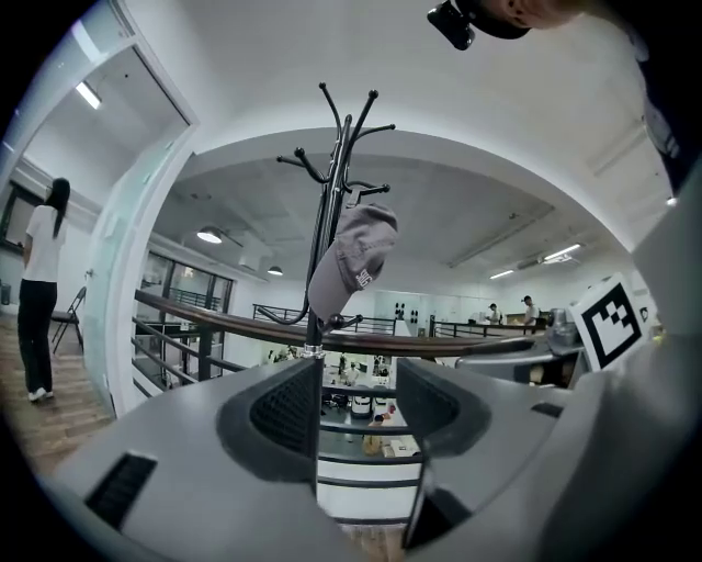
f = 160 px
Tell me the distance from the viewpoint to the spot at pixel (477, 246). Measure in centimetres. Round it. 438cm.
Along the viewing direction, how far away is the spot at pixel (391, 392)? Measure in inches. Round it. 23in.
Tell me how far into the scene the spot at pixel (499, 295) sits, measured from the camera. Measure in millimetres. 5565mm.
